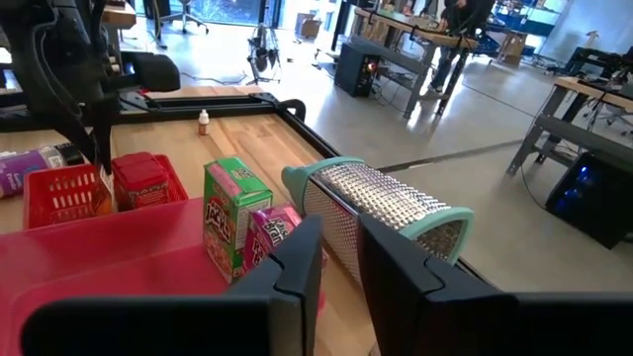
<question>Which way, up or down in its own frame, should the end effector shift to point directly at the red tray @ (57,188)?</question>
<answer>Down.</answer>
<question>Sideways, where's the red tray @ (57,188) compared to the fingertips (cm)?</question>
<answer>Left by 32.1 cm.</answer>
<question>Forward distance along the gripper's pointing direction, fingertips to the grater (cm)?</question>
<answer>About 27.4 cm.</answer>
